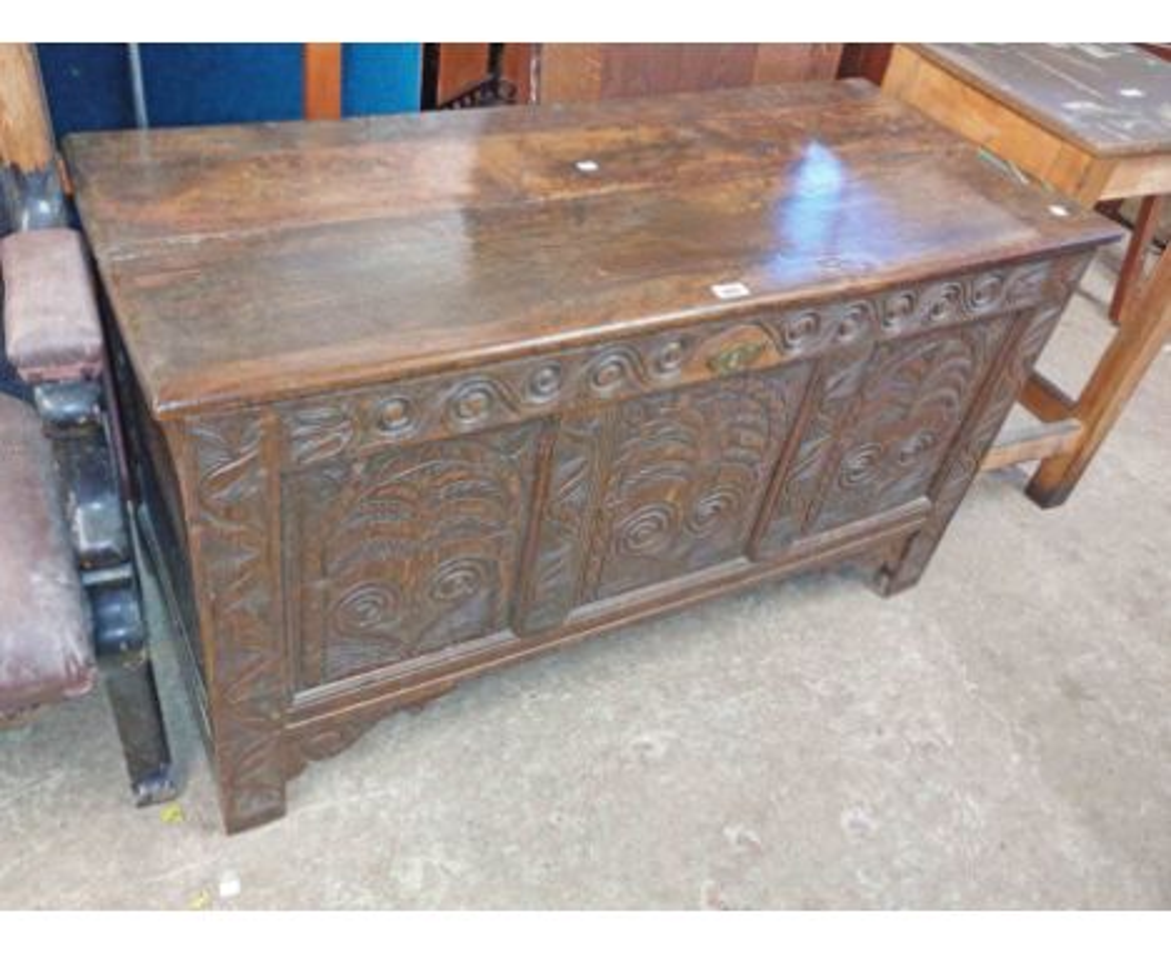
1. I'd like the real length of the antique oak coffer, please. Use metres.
approximately 1.14 meters
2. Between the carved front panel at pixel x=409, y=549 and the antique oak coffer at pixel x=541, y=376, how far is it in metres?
approximately 0.27 meters
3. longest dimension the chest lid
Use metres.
approximately 1.13 meters
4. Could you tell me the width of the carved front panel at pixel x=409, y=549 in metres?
approximately 0.26 meters
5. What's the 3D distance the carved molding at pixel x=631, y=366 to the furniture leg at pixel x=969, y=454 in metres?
approximately 0.71 meters
